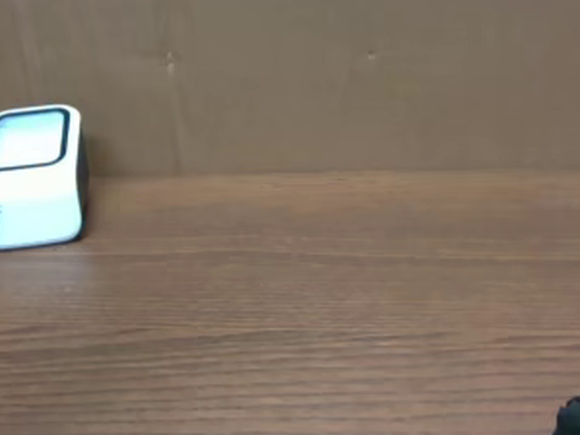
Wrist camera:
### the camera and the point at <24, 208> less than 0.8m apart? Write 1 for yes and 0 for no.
1

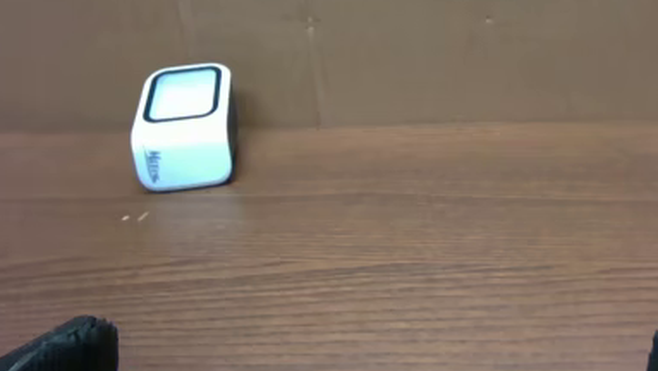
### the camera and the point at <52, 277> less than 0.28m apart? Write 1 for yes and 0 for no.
0

